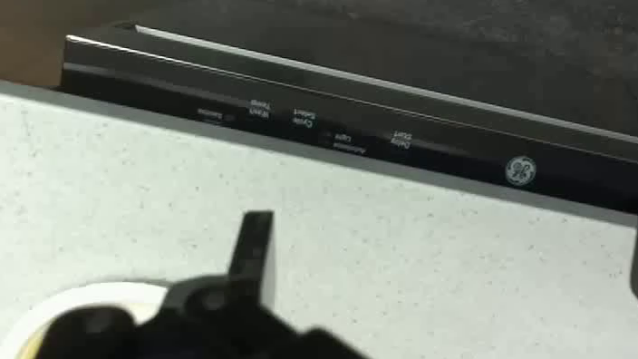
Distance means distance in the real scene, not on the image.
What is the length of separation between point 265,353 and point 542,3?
4.214ft

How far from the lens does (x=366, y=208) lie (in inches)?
15.91

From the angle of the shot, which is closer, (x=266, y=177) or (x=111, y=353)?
(x=111, y=353)

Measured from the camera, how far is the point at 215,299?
0.381 ft

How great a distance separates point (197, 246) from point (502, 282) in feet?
0.63

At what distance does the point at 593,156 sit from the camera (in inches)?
17.81

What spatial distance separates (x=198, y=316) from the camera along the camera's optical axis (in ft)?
0.37

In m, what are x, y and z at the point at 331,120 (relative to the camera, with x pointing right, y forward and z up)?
(0.008, 0.447, 0.040)

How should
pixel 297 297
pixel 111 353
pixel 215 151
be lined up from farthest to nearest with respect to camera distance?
pixel 297 297 > pixel 215 151 > pixel 111 353

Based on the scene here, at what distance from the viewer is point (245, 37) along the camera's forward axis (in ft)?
2.09

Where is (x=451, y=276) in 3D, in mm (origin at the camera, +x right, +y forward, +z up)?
(83, 420, -61)

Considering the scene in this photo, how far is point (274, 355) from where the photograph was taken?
3.74 inches

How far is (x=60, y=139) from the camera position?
394mm

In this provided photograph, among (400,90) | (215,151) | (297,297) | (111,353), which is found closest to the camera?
(111,353)

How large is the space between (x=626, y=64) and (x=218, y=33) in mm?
972

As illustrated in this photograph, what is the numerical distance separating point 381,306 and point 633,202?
19.1 centimetres

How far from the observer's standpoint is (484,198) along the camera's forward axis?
40.2cm

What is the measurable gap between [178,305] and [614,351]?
39.9 cm

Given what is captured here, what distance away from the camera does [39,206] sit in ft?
1.34

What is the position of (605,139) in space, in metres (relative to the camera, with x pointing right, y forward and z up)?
(0.222, 0.514, 0.032)

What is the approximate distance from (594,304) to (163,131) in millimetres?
290

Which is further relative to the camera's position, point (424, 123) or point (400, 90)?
point (400, 90)
